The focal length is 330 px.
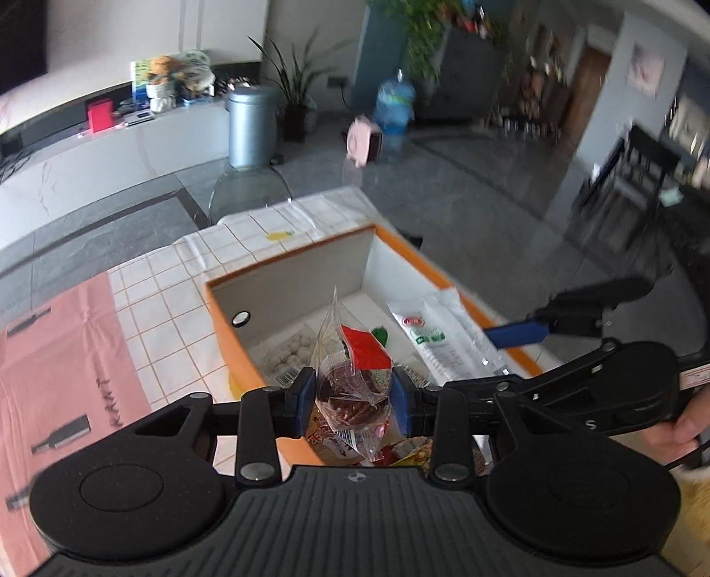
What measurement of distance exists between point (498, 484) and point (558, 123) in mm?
5530

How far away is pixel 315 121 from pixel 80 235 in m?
1.583

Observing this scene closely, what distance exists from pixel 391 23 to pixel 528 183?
1598 millimetres

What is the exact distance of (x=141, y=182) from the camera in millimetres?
1315

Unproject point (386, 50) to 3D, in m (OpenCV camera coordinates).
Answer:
(0.230, -1.869, 2.000)

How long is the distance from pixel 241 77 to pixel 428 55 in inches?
57.79

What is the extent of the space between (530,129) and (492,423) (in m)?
4.816

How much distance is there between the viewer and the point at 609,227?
2050 millimetres

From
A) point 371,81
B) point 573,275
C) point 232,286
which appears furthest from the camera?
point 371,81

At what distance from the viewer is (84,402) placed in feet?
0.880

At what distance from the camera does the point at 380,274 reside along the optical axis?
0.425 metres

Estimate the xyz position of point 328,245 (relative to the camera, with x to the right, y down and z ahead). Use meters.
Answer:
(-0.030, -0.055, 0.354)

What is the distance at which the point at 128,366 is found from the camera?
31.6 centimetres

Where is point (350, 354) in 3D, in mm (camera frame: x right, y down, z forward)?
(-2, 25, 144)

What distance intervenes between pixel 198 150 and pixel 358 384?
172.3 centimetres

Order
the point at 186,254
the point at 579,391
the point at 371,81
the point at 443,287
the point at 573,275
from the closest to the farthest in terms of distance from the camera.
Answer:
the point at 579,391 < the point at 443,287 < the point at 186,254 < the point at 573,275 < the point at 371,81

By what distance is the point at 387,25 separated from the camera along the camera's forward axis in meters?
1.817

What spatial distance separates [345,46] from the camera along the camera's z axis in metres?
1.809

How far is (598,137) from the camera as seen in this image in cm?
282.5

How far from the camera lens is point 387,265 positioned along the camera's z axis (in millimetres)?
409

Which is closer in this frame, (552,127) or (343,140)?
(343,140)

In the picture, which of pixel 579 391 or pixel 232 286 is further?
pixel 232 286

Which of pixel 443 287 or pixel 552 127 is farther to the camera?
pixel 552 127
